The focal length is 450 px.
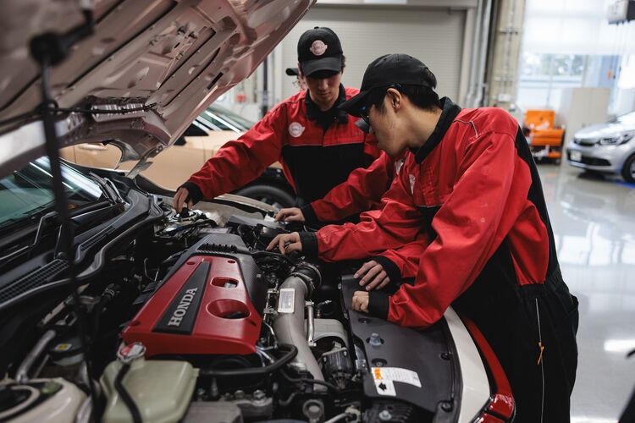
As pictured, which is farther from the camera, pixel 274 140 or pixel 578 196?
pixel 578 196

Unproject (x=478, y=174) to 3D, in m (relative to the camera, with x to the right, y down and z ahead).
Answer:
(0.43, -0.10, 1.22)

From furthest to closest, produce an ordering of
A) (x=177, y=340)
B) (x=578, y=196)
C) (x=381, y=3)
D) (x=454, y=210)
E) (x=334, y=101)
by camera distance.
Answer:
(x=381, y=3)
(x=578, y=196)
(x=334, y=101)
(x=454, y=210)
(x=177, y=340)

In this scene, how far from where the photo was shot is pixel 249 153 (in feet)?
7.39

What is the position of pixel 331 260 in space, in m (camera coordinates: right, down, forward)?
(0.05, 0.18, 1.69)

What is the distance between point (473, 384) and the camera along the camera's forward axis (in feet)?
3.64

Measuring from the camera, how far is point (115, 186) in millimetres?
1873

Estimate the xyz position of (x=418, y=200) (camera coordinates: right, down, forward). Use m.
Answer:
(0.35, -0.04, 1.55)

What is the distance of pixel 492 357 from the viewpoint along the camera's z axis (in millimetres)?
1291

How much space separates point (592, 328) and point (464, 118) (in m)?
2.05

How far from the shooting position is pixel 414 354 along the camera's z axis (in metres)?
1.19

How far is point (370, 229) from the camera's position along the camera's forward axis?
168 cm

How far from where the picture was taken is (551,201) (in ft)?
19.0

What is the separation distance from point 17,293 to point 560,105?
1017cm

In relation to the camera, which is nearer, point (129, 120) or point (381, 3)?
point (129, 120)

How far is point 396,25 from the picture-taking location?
8.09 meters

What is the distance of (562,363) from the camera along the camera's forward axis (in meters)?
1.39

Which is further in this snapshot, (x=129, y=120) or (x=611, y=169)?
(x=611, y=169)

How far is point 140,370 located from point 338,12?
8078mm

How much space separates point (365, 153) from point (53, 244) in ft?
4.88

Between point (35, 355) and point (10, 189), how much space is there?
0.73m

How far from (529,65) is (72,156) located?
992 centimetres

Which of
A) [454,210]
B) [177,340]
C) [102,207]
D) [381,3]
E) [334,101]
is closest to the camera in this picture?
[177,340]
